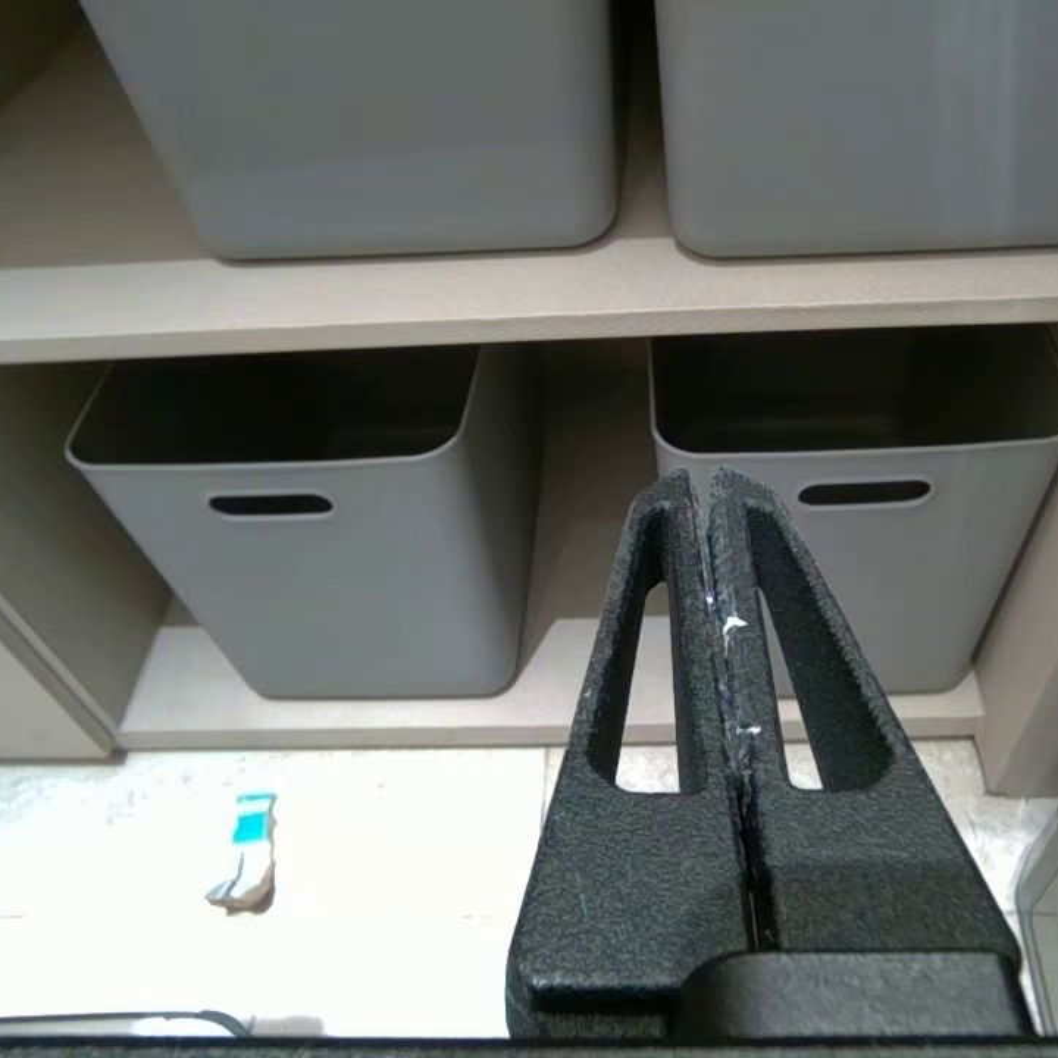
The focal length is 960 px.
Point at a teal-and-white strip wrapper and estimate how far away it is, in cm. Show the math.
Position in the image: (243, 867)
Endpoints: (239, 912), (245, 793)
Apparent span = √((245 − 239)² + (912 − 793)²) = 119 px
True span ≈ 9.9 cm
Depth = focal length × true span ÷ apparent span = 960 × 9.9 ÷ 119 = 79.9 cm
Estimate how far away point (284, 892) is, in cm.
74.5
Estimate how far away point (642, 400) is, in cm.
103.0
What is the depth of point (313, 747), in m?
0.82
